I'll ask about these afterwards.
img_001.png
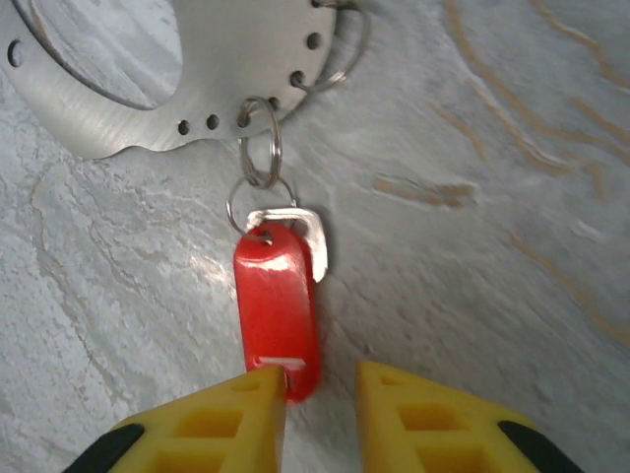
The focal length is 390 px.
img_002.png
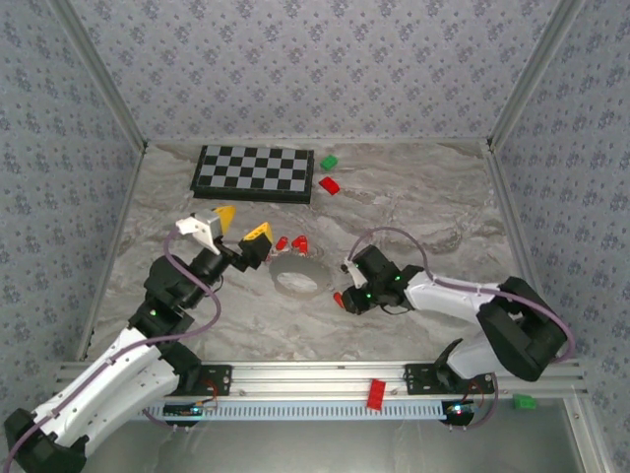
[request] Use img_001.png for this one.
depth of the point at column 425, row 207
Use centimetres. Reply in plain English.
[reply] Estimated at 9.3 centimetres.
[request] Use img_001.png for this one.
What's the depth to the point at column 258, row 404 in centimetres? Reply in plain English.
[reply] Close to 7.2 centimetres.
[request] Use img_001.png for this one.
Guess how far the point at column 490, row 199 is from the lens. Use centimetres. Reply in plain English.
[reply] 8.8 centimetres.
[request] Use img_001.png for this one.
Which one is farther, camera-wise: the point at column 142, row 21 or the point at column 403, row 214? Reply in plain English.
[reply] I think the point at column 142, row 21.
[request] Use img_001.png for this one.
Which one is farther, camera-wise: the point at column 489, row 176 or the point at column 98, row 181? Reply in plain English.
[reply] The point at column 98, row 181 is further away.
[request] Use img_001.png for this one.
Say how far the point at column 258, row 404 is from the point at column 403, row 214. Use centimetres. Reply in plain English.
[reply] Roughly 5.4 centimetres in a straight line.
